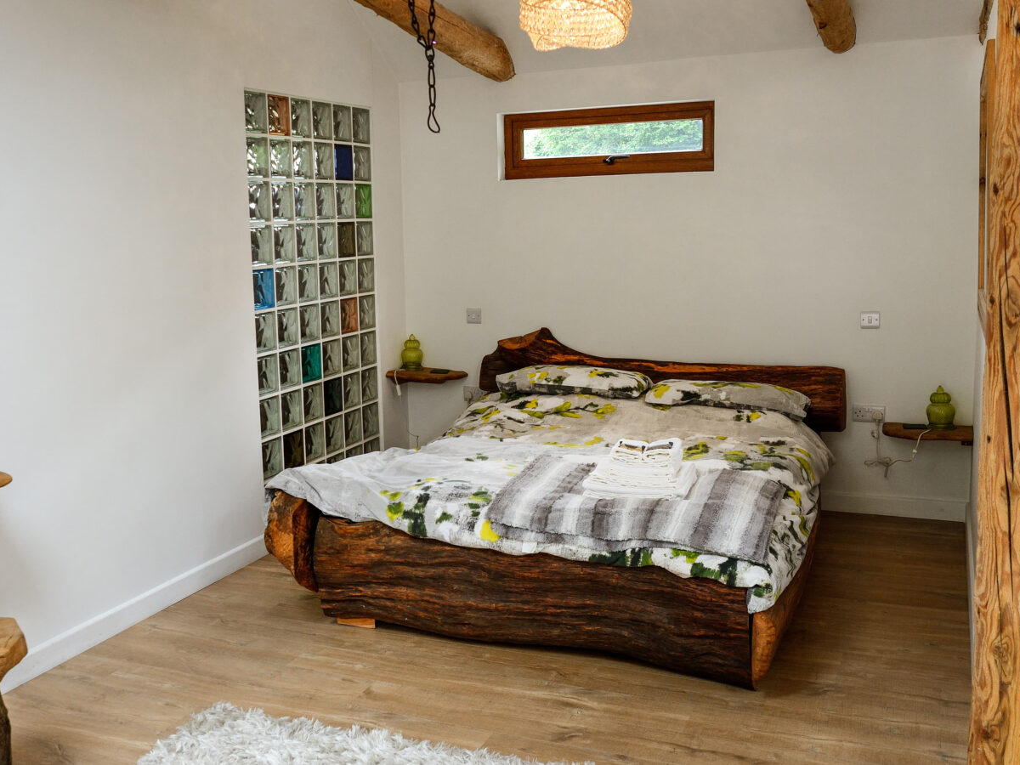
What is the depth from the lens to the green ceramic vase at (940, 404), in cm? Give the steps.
Edges: (940, 384), (940, 429)
Real size across the line of sight ~ 19.9 cm
Apparent size = 429 - 384 = 45 px
Focal length ~ 1020 px
Depth = focal length * real size / apparent size = 1020 * 19.9 / 45 = 451.1 cm
